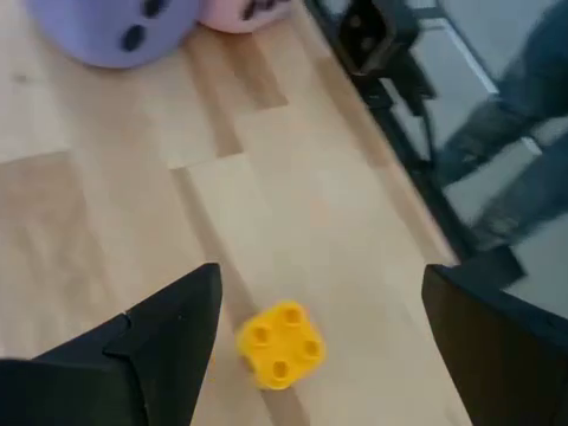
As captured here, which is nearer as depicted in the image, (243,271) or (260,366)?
(260,366)

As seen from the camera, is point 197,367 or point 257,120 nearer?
point 197,367

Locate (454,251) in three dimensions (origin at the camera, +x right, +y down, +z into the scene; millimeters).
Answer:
(107, 24, 236)

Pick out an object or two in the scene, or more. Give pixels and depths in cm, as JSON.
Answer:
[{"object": "small yellow brick", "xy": [281, 343], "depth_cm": 16.3}]

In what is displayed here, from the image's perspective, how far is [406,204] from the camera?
24.2 cm

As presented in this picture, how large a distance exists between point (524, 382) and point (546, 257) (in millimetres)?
1594

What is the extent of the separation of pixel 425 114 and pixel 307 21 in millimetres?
116

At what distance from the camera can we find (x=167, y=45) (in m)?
0.225

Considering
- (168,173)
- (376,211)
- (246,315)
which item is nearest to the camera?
(246,315)

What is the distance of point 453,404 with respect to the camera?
0.642 ft

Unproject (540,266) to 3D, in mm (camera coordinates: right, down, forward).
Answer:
(919, 193, 1339)

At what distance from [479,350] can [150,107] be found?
8.06 inches

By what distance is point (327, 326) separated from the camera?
7.68 inches

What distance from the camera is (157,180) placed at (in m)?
0.204

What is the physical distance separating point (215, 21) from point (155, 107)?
0.066 metres

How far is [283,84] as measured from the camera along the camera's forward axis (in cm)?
25.6

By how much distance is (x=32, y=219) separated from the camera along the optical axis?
17.9 cm

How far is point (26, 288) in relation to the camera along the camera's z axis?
0.167m
